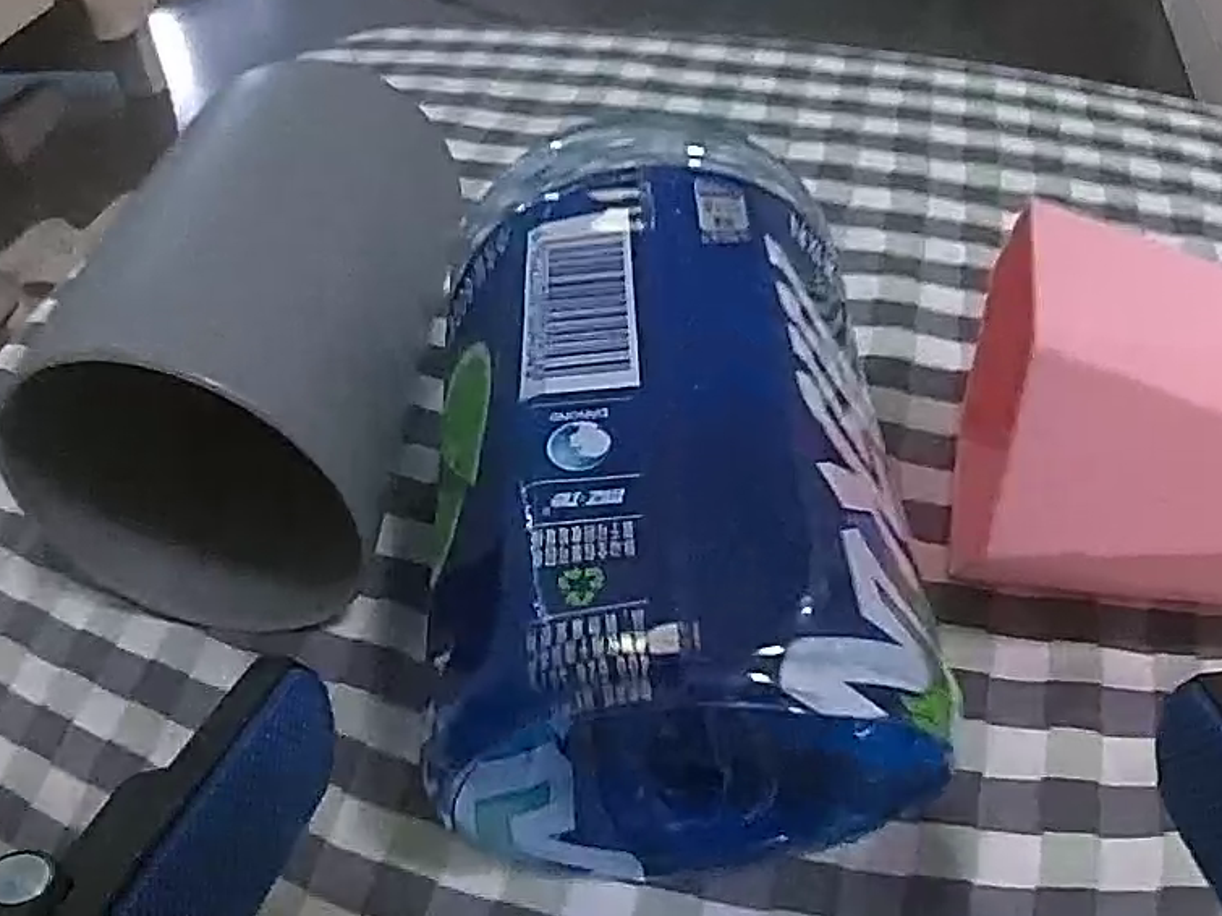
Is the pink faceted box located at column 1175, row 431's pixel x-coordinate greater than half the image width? yes
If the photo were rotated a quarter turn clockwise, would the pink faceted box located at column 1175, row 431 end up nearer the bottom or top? bottom
